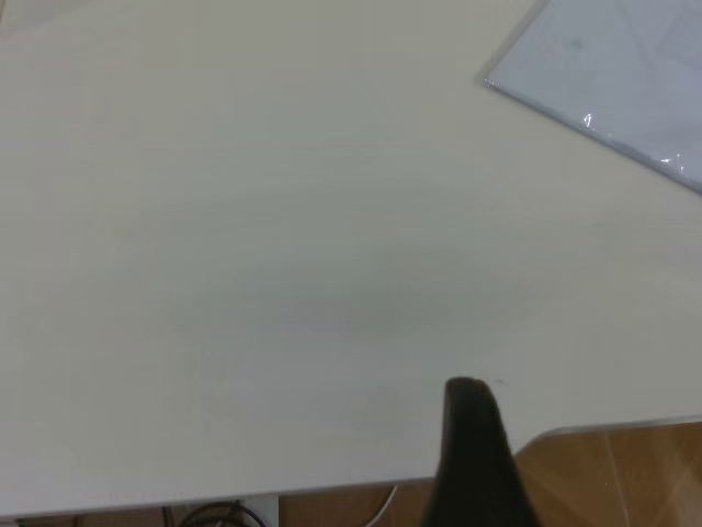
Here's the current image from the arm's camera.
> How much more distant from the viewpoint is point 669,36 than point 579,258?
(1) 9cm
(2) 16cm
(1)
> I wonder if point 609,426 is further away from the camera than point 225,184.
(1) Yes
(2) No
(2)
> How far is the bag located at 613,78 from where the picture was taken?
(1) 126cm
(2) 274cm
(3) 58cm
(3)
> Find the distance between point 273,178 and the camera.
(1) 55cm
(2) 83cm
(1)
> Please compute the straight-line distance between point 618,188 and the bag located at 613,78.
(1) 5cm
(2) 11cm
(2)
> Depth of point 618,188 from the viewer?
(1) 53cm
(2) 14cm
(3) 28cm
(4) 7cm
(1)
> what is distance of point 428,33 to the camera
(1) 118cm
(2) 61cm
(2)
